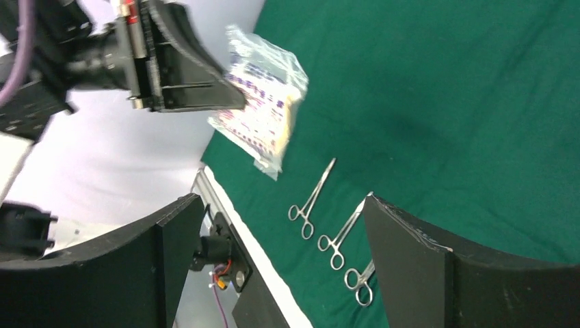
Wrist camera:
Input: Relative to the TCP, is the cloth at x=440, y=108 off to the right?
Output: yes
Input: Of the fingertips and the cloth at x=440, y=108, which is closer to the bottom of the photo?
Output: The fingertips are nearer the bottom of the photo than the cloth at x=440, y=108.
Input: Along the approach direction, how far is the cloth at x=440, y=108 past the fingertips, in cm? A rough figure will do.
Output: That'd be 19 cm.
